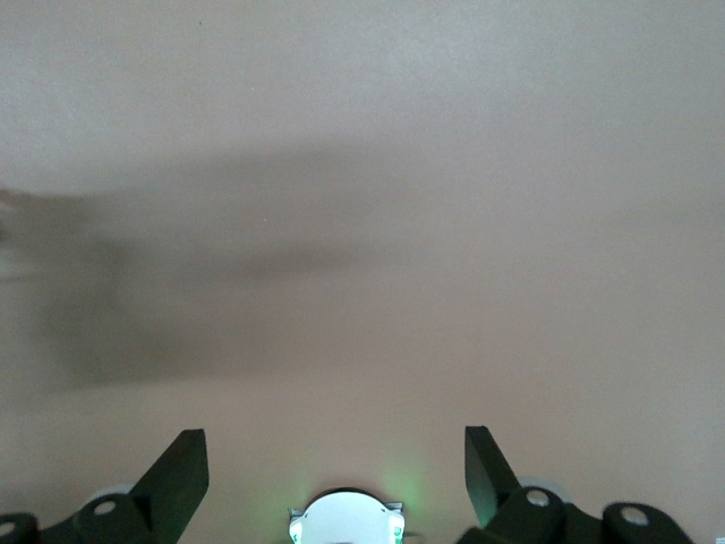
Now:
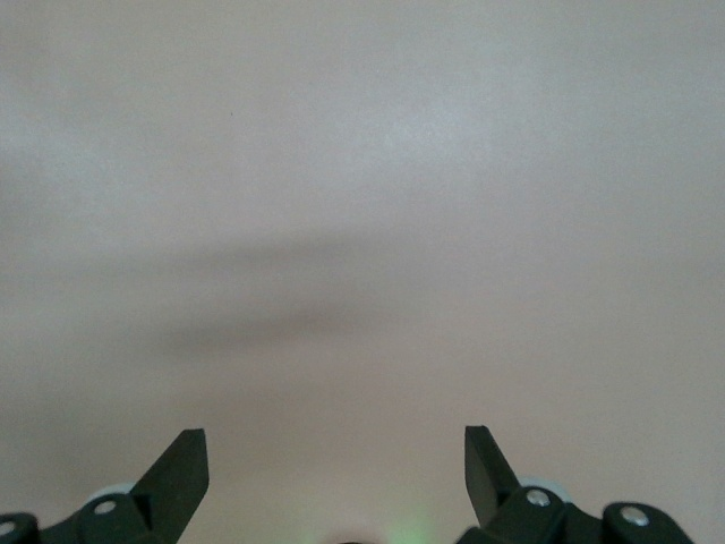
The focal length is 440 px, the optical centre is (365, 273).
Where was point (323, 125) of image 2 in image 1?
[313, 39]
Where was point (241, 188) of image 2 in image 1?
[218, 118]
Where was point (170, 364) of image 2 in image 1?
[151, 314]
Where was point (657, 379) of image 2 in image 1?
[674, 335]
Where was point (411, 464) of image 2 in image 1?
[409, 414]
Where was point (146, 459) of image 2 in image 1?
[135, 408]
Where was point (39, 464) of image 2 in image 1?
[25, 411]
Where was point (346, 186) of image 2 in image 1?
[341, 117]
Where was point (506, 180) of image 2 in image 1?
[531, 112]
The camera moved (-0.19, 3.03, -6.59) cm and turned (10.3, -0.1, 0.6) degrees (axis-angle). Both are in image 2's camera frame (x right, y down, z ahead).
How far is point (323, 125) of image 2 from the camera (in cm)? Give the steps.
Same point in image 1: (313, 39)
Lens distortion: small
Without the rotation = (313, 39) rotated by (-10.3, 0.1, -0.6) degrees = (316, 133)
Parallax in y = 133 − 125 = 8 px, too small to triangulate
Depth by eye ≈ 56.2 cm
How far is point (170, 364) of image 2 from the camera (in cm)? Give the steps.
Same point in image 1: (151, 314)
Lens distortion: small
Without the rotation = (151, 314) rotated by (-10.3, 0.1, -0.6) degrees = (145, 398)
Parallax in y = 398 − 364 = 34 px
Pixels from centre = 398 − 273 = 125 px
Depth = (focal length × move down − pixels from centre × move ahead) ÷ parallax = (440 × 3.03 − 125 × (-6.59)) ÷ 34 = (1333.2 − (-823.75)) ÷ 34 = 2156.95 ÷ 34 = 63.4 cm
